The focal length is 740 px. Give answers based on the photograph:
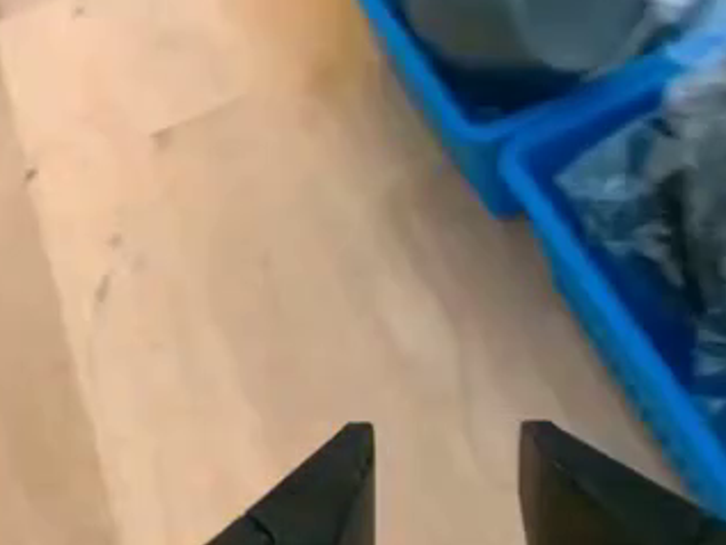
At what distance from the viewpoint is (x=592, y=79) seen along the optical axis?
0.18 metres

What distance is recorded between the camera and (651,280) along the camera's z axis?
17.4cm

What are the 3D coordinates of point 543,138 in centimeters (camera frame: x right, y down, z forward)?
(4.3, -3.2, 17.8)

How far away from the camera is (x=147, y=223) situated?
0.26 m

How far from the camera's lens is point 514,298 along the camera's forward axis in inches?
8.79

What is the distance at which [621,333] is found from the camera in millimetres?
152

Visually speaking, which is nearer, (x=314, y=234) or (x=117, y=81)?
(x=314, y=234)

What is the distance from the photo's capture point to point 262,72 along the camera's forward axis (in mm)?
285

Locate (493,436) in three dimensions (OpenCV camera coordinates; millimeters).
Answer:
(36, 46, 203)

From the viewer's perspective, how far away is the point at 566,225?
0.18 meters

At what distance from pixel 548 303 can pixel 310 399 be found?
0.08 meters

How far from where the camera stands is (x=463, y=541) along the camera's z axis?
0.19 m

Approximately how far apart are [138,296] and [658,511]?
20.0 cm

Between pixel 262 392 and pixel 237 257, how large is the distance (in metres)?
0.05

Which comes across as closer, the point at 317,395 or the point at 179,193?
the point at 317,395

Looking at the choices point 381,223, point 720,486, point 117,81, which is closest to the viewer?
point 720,486

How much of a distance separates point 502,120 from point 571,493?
129mm

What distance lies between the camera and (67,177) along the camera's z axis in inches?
10.75

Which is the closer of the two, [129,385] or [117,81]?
[129,385]

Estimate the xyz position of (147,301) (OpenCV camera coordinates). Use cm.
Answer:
(-7.0, 1.0, 24.1)

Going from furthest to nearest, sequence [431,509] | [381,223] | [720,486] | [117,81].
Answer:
[117,81] → [381,223] → [431,509] → [720,486]

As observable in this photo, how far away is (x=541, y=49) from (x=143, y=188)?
0.505 feet

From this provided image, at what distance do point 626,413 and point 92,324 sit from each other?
0.546ft
